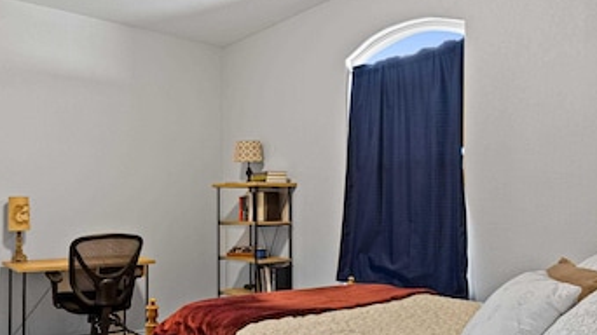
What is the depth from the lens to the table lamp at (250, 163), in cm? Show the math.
Edge pixels: (248, 139), (248, 181)
True span across the line of sight ≈ 33.6 cm
Span in the image = 181 - 139 = 42 px
Focal length ≈ 560 px
Distance from the camera = focal length × true span / span in the image = 560 × 33.6 / 42 = 448.0 cm
